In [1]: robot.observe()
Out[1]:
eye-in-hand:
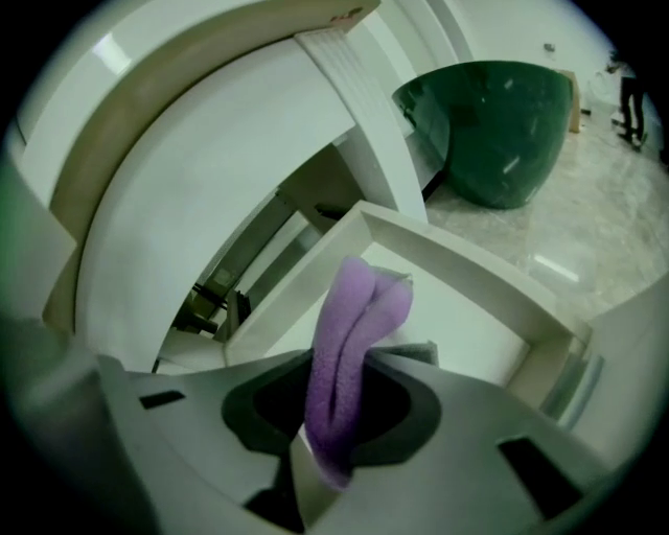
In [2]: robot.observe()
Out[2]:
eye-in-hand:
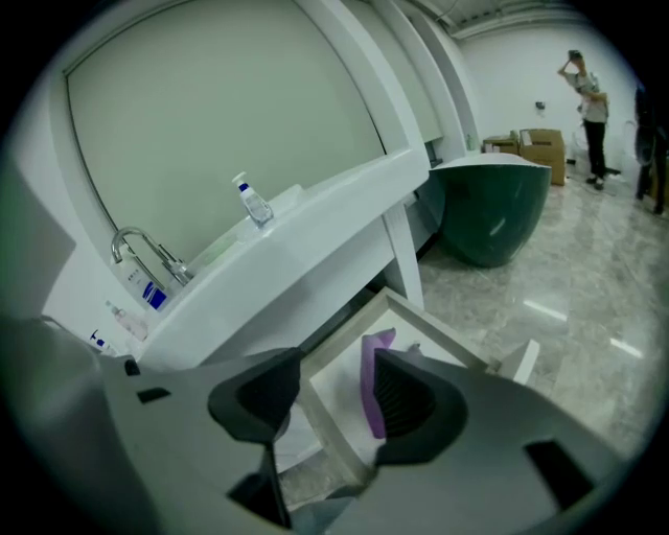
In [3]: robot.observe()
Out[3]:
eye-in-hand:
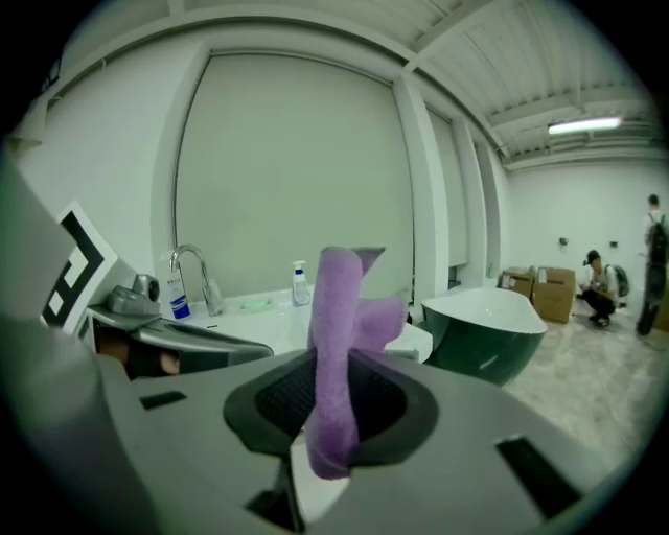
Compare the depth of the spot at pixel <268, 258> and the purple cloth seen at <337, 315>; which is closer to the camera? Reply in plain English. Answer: From the camera's viewpoint, the closer of the spot at pixel <268, 258> and the purple cloth seen at <337, 315> is the purple cloth seen at <337, 315>.
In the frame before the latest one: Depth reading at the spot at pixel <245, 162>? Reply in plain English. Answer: From the lens, the spot at pixel <245, 162> is about 57.3 cm away.
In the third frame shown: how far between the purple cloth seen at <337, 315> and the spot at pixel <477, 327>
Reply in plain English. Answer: As the crow flies, the purple cloth seen at <337, 315> to the spot at pixel <477, 327> is 68.3 cm.
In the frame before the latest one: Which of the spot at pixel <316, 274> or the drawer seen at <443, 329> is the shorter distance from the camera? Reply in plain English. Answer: Of the drawer seen at <443, 329> and the spot at pixel <316, 274>, the one nearer the lens is the spot at pixel <316, 274>.
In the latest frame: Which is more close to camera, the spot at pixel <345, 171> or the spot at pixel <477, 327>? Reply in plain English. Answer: Comparing how far the spot at pixel <345, 171> and the spot at pixel <477, 327> are from the camera, the nearer is the spot at pixel <477, 327>.
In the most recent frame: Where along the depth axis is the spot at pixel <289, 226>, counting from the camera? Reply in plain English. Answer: Relative to the camera, the spot at pixel <289, 226> sits at a depth of 79.3 cm.
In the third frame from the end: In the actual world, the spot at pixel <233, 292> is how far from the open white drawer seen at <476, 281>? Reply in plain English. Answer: Going straight from the spot at pixel <233, 292> to the open white drawer seen at <476, 281> covers 41.8 cm.
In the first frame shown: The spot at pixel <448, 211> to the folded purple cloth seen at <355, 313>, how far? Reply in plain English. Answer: Going straight from the spot at pixel <448, 211> to the folded purple cloth seen at <355, 313> covers 96.5 cm.
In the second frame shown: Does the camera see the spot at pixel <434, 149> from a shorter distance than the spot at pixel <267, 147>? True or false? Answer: false
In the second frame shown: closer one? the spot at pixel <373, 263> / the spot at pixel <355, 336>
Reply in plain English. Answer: Of the spot at pixel <373, 263> and the spot at pixel <355, 336>, the camera is closer to the spot at pixel <373, 263>.
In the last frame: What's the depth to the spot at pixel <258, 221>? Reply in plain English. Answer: The spot at pixel <258, 221> lies at roughly 72.8 cm from the camera.
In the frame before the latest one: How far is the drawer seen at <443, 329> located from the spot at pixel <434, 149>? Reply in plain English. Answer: From the drawer seen at <443, 329> to the spot at pixel <434, 149> it is 204.0 cm.
